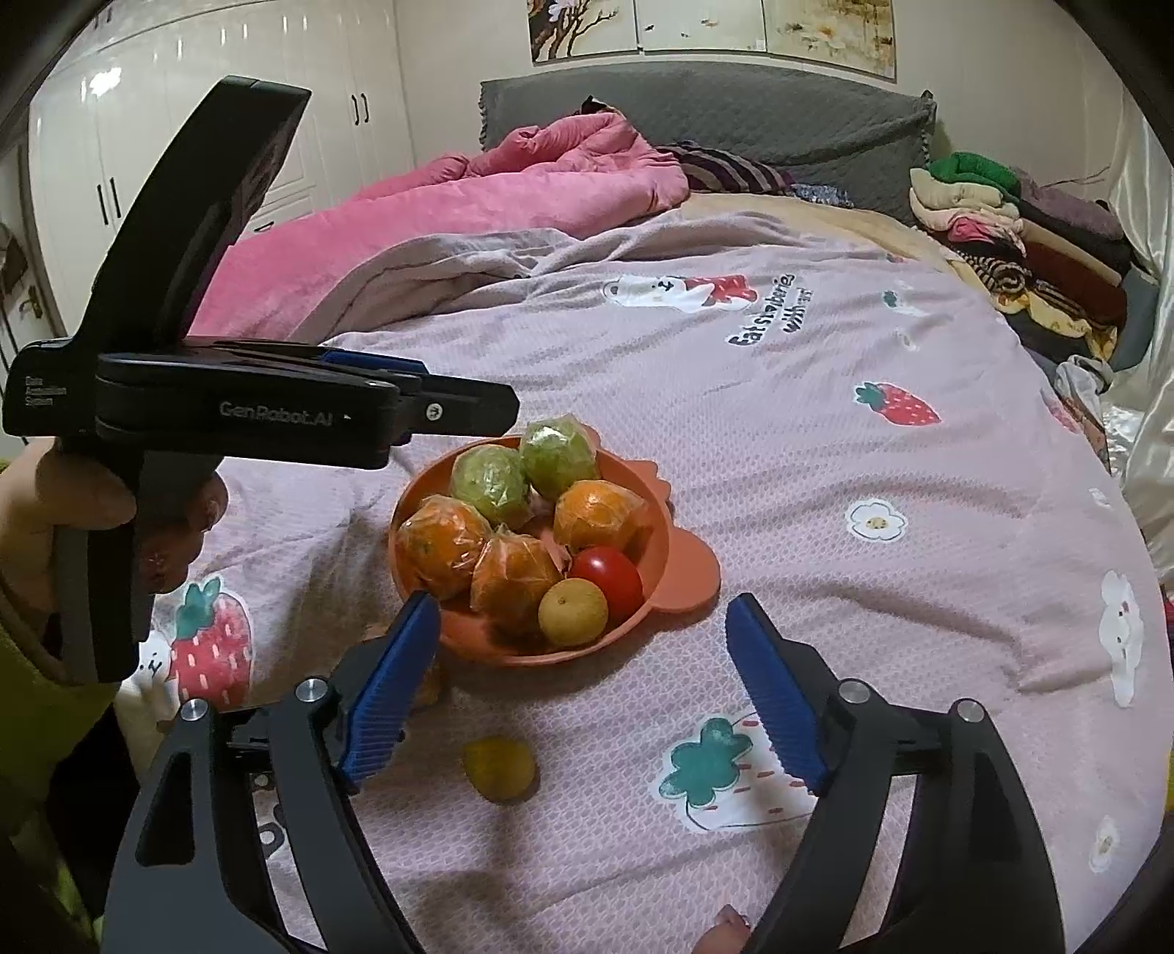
Is the measured width of the small yellow fruit at (x=573, y=613) above 0.05 m? Reply YES or NO.
NO
Relative to the orange bowl at (x=660, y=579), where is the small yellow fruit at (x=573, y=613) along the camera's left/right, up/down and forward/back axes?
0.036 m left / 0.007 m down / 0.024 m back
As the camera sees it, how much left or right, up or down, and forward or back does the orange bowl at (x=660, y=579) need to travel to get to the tomato at (x=613, y=577)?
0.020 m left / 0.003 m up / 0.010 m back
